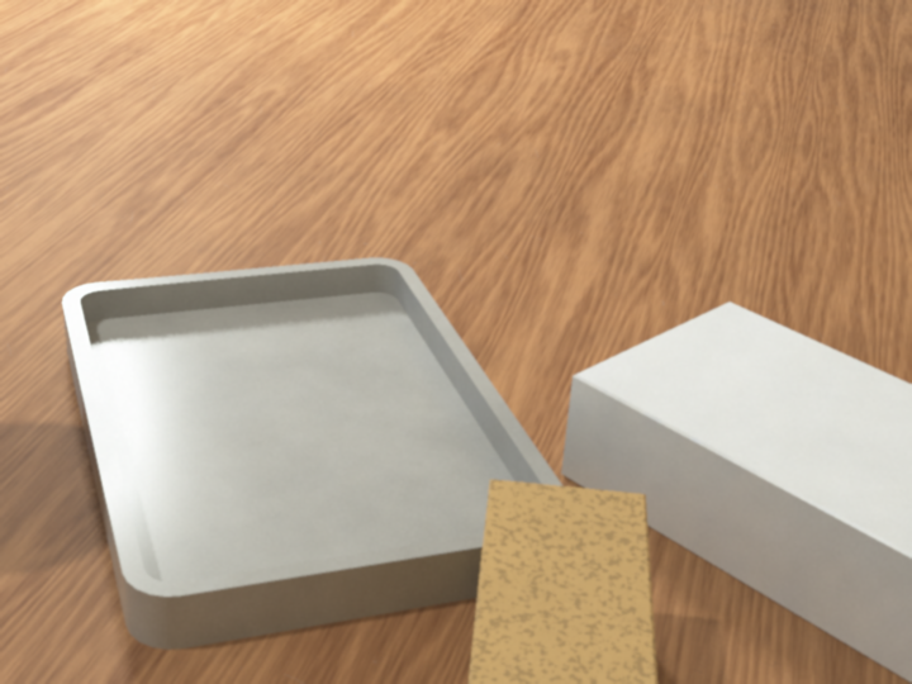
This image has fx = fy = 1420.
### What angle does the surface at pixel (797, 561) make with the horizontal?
Approximately 90 degrees.

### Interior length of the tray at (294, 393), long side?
Approximately 18.3 centimetres.

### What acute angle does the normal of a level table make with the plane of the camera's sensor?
Approximately 29 degrees.

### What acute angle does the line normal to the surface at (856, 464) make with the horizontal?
Approximately 90 degrees.

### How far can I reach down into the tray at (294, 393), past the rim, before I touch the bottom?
Approximately 1.3 centimetres.

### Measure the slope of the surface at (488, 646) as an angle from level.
Approximately 0 degrees.

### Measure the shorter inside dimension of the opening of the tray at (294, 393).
Approximately 12.7 centimetres.

